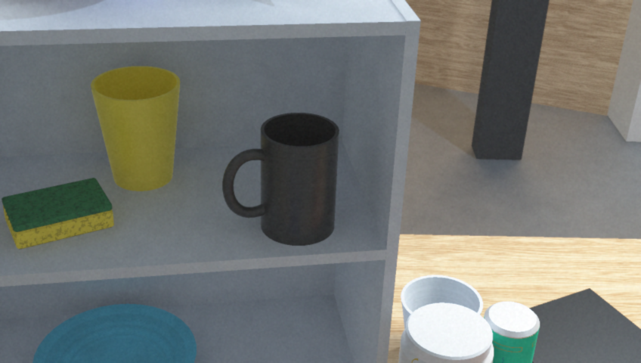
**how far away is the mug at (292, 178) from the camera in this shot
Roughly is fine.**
28 in.

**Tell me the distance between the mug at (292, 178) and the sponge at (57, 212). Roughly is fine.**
8 in.

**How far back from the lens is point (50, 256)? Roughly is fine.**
29 in.

